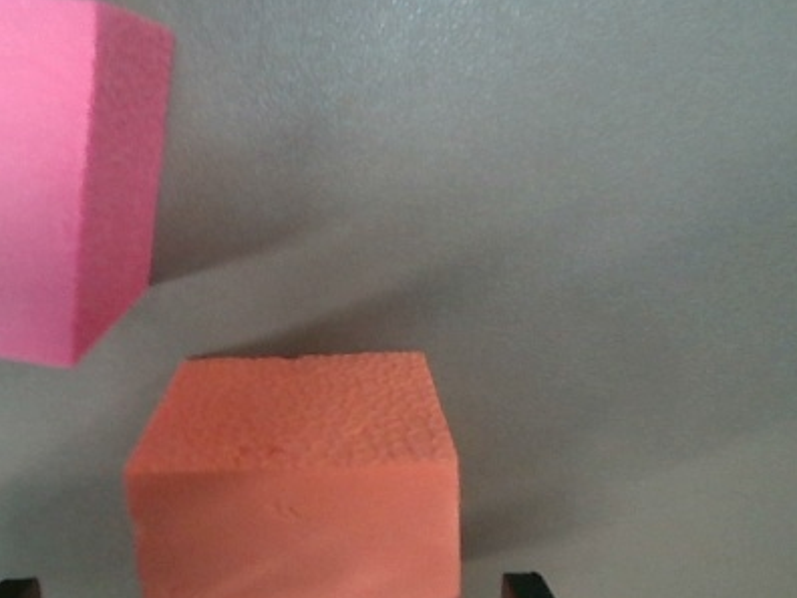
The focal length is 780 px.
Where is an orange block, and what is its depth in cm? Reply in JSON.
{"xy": [294, 480], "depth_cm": 13.4}
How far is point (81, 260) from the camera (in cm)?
12.8
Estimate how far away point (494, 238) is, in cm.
18.5
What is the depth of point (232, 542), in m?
0.137
